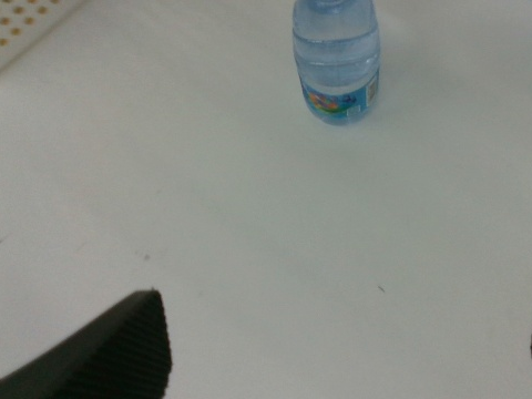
Measured at the fingertips, my distance to the bottle at pixel (336,29) is 27.0 cm.
